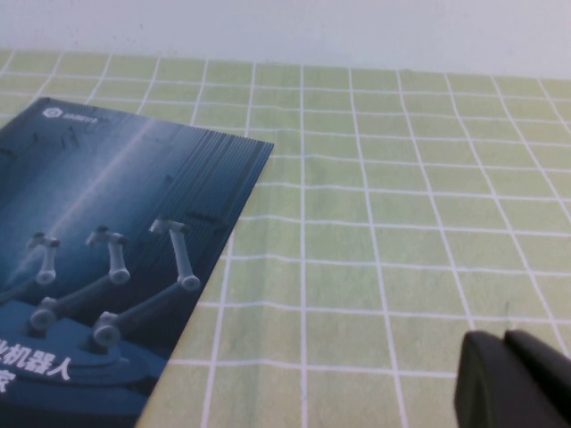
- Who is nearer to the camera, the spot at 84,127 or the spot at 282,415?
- the spot at 282,415
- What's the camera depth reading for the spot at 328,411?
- approx. 26.2 cm
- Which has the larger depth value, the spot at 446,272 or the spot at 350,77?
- the spot at 350,77
